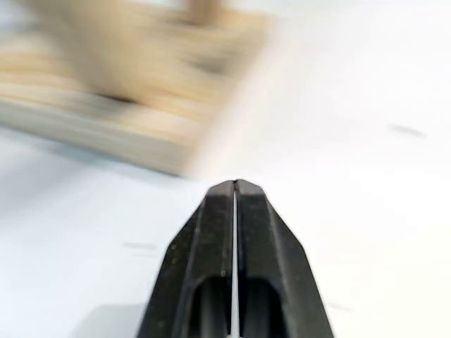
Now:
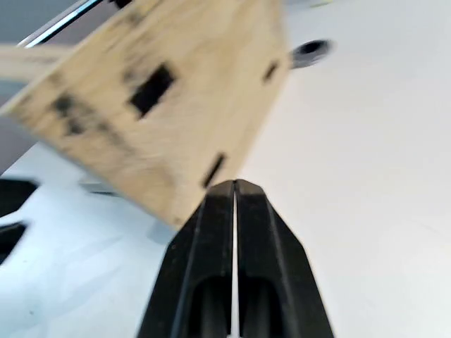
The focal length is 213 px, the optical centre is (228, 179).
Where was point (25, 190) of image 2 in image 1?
out of view
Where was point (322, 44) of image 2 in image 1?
out of view
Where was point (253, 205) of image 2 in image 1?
on the gripper
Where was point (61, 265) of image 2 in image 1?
out of view
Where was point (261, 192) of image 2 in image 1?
on the gripper
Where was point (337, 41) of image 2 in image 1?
out of view
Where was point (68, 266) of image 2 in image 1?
out of view
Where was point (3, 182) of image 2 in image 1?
out of view
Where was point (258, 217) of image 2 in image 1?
on the gripper
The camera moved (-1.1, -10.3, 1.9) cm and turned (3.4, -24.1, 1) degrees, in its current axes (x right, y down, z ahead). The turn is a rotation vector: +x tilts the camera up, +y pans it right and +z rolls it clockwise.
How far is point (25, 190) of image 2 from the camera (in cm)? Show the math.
Match in image 1: out of view, so can't triangulate
Depth ~ 15.9 cm
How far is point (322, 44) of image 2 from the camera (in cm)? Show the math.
Match in image 1: out of view, so can't triangulate
Depth ~ 27.8 cm
